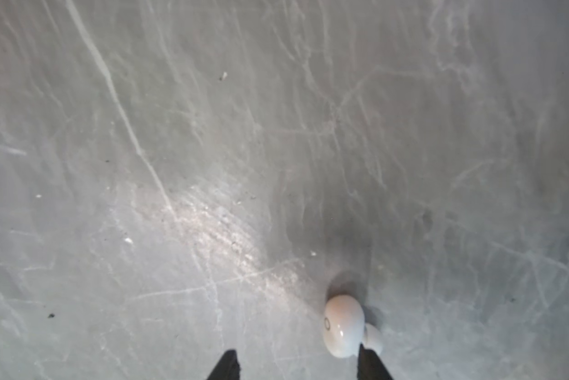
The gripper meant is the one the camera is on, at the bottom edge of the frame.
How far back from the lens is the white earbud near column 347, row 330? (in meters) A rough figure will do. 0.11
